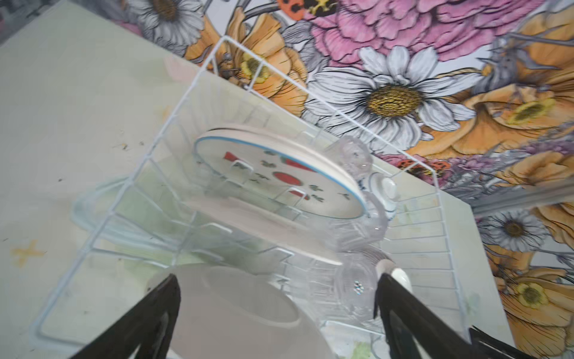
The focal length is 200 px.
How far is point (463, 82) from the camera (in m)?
0.363
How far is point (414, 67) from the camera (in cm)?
35.3
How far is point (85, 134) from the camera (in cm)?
26.5
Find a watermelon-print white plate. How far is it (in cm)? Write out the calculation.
Location: (276, 168)
Opposite edges: (199, 137), (364, 203)
Apparent size = sqrt((364 - 199)^2 + (203 - 137)^2) = 178 px
Real size: about 17.6 cm
Depth = focal length * real size / apparent size = 200 * 17.6 / 178 = 19.8 cm
